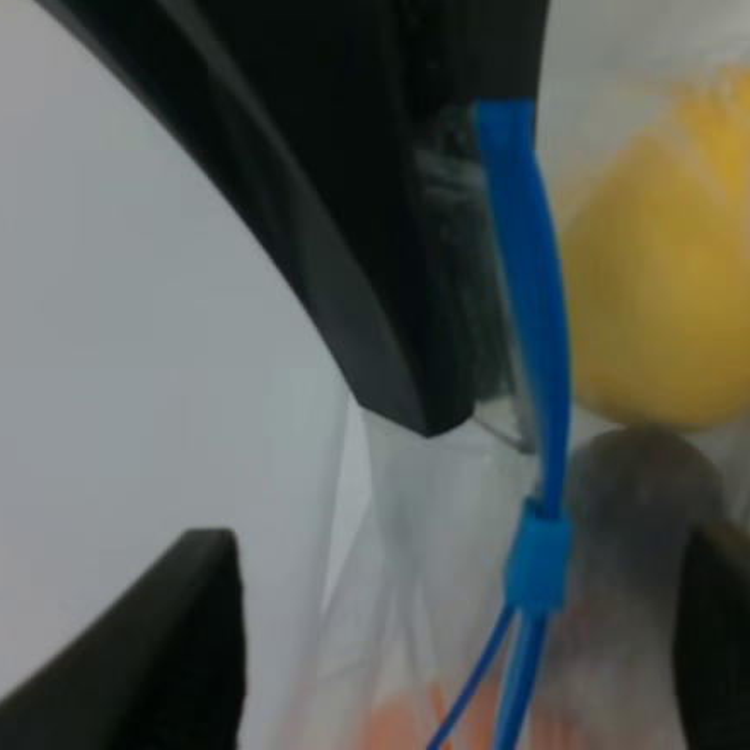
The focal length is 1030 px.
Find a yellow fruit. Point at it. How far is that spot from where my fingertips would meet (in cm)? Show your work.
Where the fingertips would meet: at (464, 599), depth ≈ 12.4 cm
Yellow fruit: at (682, 271), depth ≈ 20.5 cm
Forward = object depth - fingertip depth = 20.5 - 12.4 = 8.1 cm
Right of the fingertips ≈ 4.5 cm
Down from the fingertips ≈ -4.5 cm
Total distance = sqrt(forward^2 + right^2 + down^2) = sqrt(8.1^2 + 4.5^2 + (-4.5)^2) = 10.3 cm
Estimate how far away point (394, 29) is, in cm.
9.8
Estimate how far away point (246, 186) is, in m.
0.121
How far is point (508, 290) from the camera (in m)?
0.112
